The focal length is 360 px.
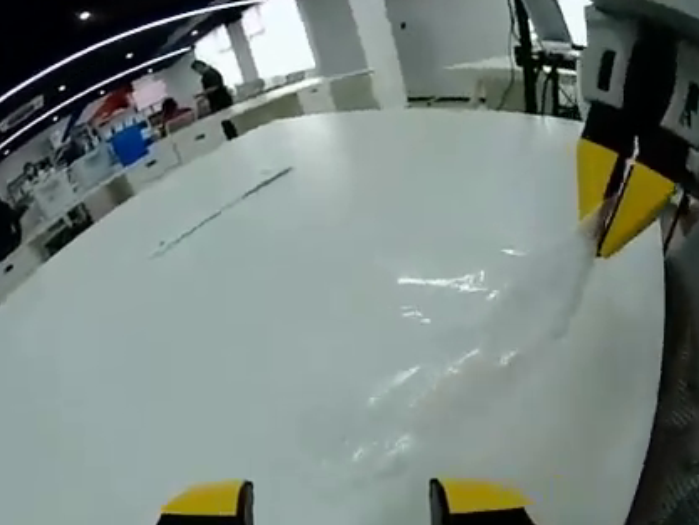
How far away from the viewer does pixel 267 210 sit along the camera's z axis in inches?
19.16

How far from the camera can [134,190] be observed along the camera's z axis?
1931 millimetres

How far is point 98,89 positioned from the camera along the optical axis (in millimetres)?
4512

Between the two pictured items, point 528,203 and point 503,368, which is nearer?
point 503,368

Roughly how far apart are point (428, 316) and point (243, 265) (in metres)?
0.212

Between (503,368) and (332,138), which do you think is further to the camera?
(332,138)

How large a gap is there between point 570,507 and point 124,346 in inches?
15.45

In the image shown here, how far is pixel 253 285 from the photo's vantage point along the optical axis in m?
0.334

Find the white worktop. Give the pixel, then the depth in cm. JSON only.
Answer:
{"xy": [128, 368], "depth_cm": 27.5}

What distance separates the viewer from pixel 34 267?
1.424 meters

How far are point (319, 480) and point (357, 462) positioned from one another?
2.3cm

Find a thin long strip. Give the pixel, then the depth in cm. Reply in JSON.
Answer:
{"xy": [220, 208], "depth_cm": 54.9}

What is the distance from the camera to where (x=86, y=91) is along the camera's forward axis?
4.358 m

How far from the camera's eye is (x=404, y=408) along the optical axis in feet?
0.627

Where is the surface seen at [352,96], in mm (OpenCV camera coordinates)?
(46, -1743, 3427)

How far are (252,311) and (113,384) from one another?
154 millimetres

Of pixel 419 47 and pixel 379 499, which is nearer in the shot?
pixel 379 499

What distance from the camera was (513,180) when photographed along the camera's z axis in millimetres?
408

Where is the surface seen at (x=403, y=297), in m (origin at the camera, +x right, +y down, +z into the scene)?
(0.041, 0.027, 0.272)

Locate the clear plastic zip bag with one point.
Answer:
(463,353)
